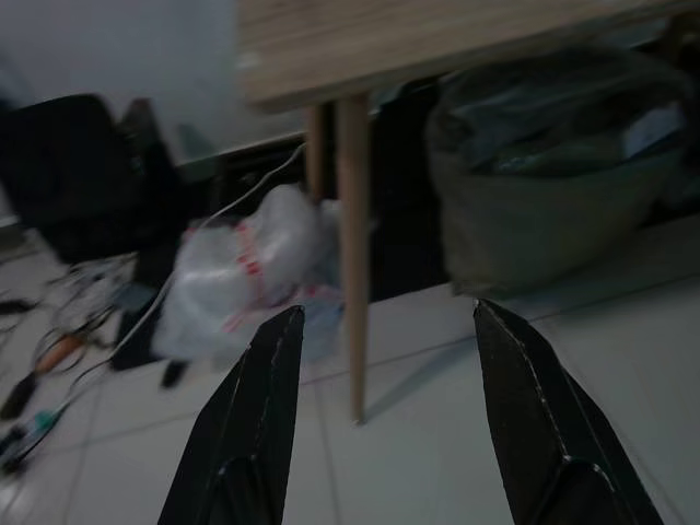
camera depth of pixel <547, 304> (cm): 100.7
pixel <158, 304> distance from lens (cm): 115.6
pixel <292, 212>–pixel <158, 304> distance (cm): 45.5
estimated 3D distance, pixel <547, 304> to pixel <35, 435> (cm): 114.6
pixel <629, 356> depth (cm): 88.2
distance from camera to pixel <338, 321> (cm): 105.9
